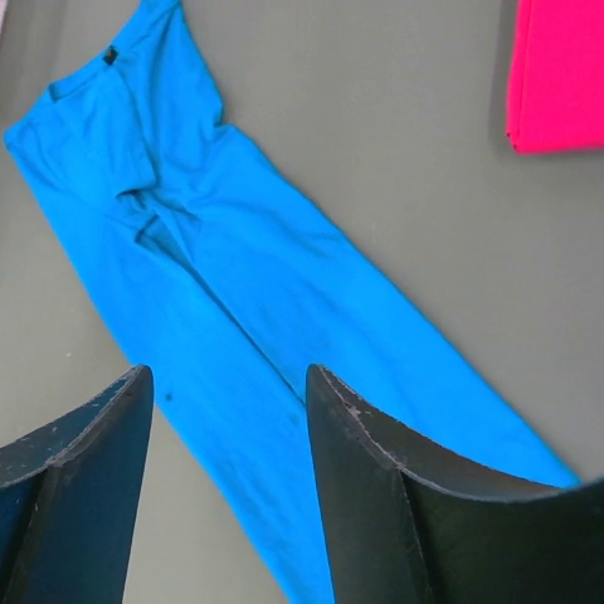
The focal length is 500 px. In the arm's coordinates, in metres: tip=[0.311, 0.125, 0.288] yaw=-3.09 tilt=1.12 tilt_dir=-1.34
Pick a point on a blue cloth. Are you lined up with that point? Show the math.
Blue cloth: pixel (224, 286)
Spot straight below the gripper: (343, 400)
Gap right in the image ≈ -0.102 m
Gap up in the image ≈ 0.101 m
Image right, in the arm's axes = (cos(yaw), sin(yaw)) = (cos(-3.09), sin(-3.09)) = (-0.999, -0.052)
Image up, in the arm's axes = (-sin(yaw), cos(yaw)) = (0.052, -0.999)
Move = gap right × image right + gap up × image up = -0.102 × (-0.999, -0.052) + 0.101 × (0.052, -0.999) = (0.107, -0.096) m
New position = tip + move = (0.311, 0.125) + (0.107, -0.096) = (0.418, 0.029) m
Distance to move = √(0.107² + (-0.096)²) = 0.144 m
Lined up (within 0.02 m)? 0.144 ≥ 0.02, so no
